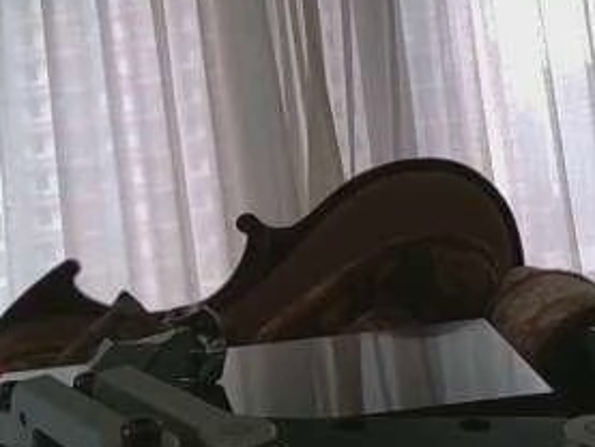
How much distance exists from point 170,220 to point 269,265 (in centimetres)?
73.0

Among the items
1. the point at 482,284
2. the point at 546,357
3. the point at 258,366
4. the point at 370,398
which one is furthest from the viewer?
the point at 482,284

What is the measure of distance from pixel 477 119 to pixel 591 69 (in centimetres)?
46.5

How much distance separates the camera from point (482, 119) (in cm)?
308.4

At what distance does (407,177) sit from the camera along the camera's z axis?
8.093 feet

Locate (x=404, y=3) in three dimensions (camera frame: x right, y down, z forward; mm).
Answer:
(403, -829, 3078)

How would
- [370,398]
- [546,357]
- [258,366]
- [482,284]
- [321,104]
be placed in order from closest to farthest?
[370,398] → [258,366] → [546,357] → [482,284] → [321,104]

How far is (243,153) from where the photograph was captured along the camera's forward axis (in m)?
3.11

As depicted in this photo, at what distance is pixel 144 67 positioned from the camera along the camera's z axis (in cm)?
311.2

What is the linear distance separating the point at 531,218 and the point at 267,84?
1098 mm

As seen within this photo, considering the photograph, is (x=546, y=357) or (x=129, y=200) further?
(x=129, y=200)

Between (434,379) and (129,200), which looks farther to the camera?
(129,200)

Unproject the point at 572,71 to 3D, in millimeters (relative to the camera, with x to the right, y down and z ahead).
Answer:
(1028, -566, 3043)

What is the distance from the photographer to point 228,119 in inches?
122.29

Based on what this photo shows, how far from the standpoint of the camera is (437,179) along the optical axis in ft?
8.10

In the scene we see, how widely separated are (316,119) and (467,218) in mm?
858

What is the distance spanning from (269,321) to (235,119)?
1015mm

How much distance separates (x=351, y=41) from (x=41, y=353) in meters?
1.55

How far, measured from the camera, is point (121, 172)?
3137mm

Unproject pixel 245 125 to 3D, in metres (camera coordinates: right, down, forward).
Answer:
(-0.188, -0.366, 3.106)

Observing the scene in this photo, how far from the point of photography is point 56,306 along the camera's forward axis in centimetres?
255.5

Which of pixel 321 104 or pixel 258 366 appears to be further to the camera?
pixel 321 104

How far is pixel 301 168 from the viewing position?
3111 mm
